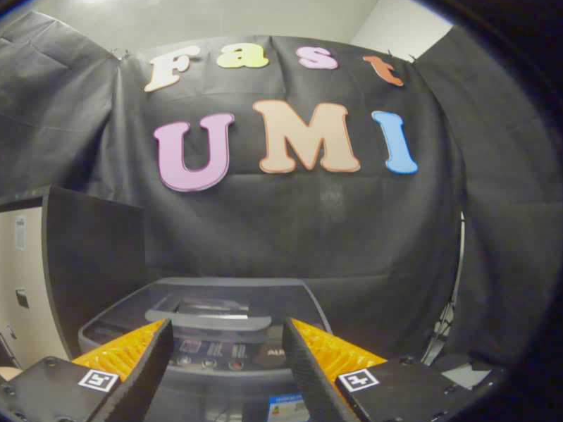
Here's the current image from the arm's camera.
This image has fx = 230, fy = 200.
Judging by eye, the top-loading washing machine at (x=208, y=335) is 10 in from the camera.
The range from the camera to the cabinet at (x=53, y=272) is 7 in.
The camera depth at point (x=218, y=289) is 17 in.
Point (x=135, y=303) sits 13 in from the camera.
